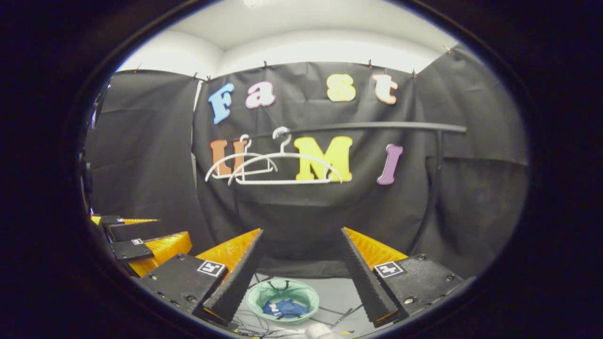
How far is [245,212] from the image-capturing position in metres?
1.009

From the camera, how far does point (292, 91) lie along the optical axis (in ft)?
2.963

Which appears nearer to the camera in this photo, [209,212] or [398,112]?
[398,112]

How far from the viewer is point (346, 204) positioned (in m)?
0.941

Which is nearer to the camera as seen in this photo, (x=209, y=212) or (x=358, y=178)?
(x=358, y=178)

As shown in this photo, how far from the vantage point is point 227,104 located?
0.925m

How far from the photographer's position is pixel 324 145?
91.2 cm

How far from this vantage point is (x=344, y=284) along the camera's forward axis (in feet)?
2.724

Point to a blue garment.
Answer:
(284, 308)

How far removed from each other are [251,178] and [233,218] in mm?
409

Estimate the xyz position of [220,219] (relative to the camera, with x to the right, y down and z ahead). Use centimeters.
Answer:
(-67.3, 42.6, 105.2)

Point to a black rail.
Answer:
(377,126)

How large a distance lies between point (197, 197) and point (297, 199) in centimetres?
82.0

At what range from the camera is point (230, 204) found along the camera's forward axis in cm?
103.1

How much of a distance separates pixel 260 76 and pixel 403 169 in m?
1.295

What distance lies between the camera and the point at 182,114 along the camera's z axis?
2.555ft

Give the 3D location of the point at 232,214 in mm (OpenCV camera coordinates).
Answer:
(-548, 365, 1036)

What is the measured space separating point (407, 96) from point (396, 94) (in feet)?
0.319

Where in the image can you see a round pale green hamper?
(306, 292)
